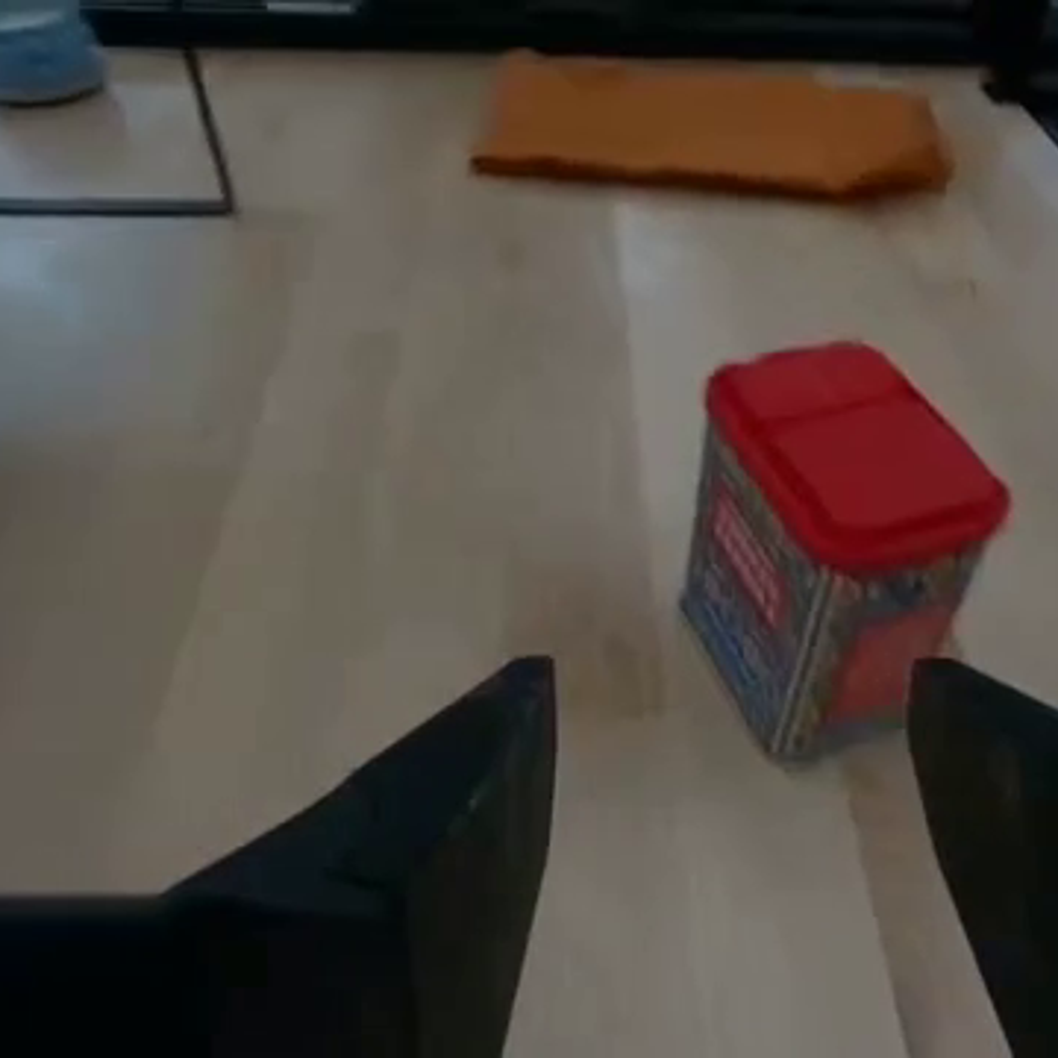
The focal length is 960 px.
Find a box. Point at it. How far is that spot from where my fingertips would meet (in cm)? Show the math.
Where the fingertips would meet: pixel (739, 704), depth ≈ 11.0 cm
Box: pixel (850, 501), depth ≈ 19.0 cm
Forward = object depth − fingertip depth = 19.0 − 11.0 = 8.0 cm
Right of the fingertips ≈ 3.0 cm
Down from the fingertips ≈ -2.6 cm
Total distance = √(forward² + right² + down²) = √(8.0² + 3.0² + (-2.6)²) = 8.9 cm
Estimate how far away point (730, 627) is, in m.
0.239
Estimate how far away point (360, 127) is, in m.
0.482
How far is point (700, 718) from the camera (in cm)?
24.8
